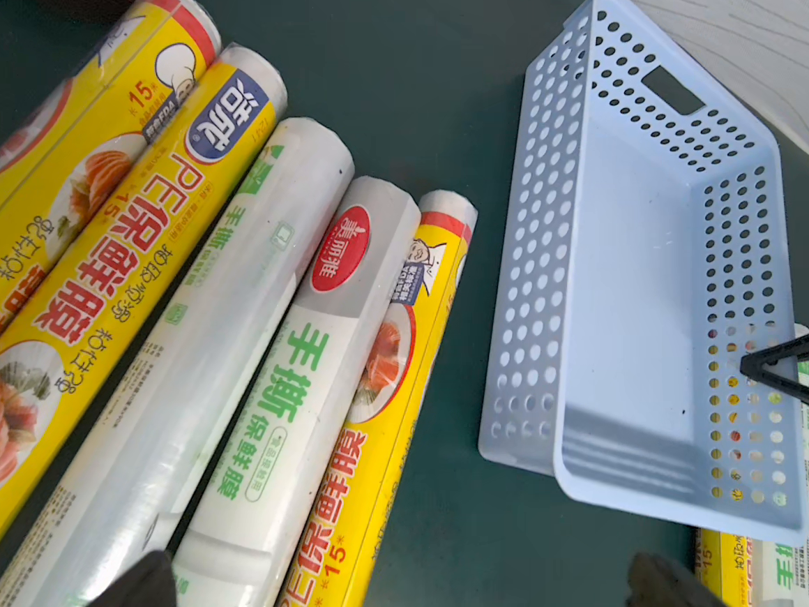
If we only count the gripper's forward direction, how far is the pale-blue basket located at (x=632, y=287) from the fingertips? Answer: Close to 32.5 centimetres.
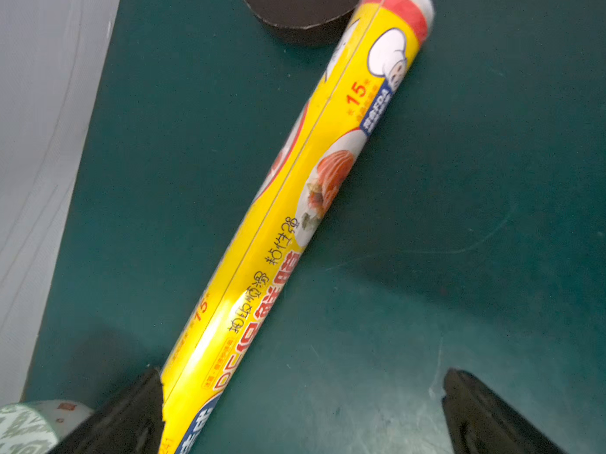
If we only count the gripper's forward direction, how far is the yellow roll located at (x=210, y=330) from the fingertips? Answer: Close to 5.7 centimetres.
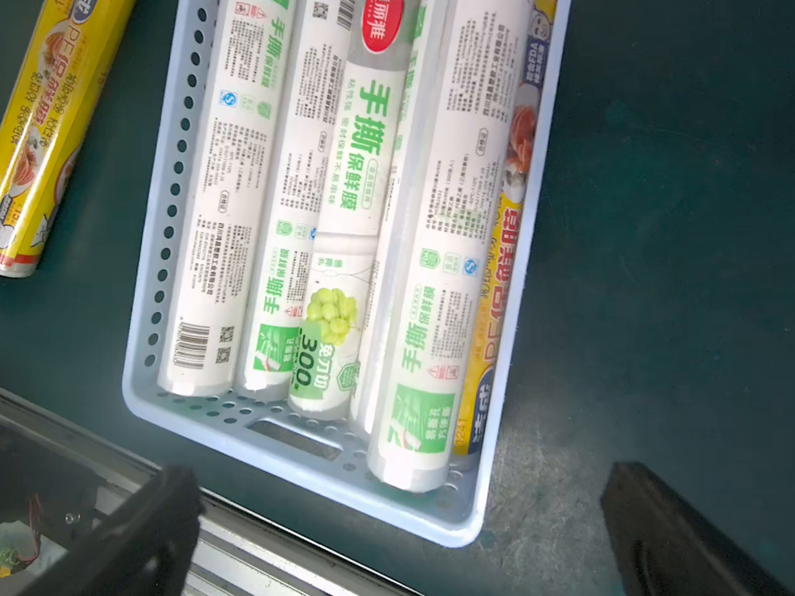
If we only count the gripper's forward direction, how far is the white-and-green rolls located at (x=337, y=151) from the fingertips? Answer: Close to 22.3 centimetres.
